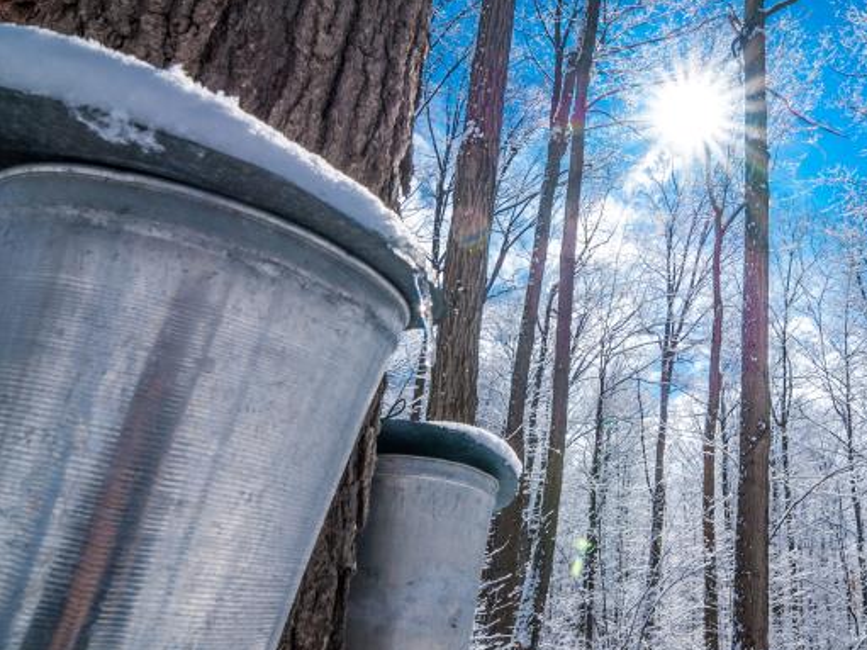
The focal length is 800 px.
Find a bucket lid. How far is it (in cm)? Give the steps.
Pixel: (455, 450)
Edge pixels: (382, 425), (521, 472)
Size in the image = √((521 - 382)² + (472 - 425)²) = 147 px
True size ≈ 12.5 cm
Distance from the camera = focal length × true size / size in the image = 800 × 12.5 / 147 = 68.0 cm
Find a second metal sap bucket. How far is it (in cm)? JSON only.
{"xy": [418, 591], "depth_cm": 66.4}
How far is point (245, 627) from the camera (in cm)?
42.1
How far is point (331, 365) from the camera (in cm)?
43.8
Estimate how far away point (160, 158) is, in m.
0.391
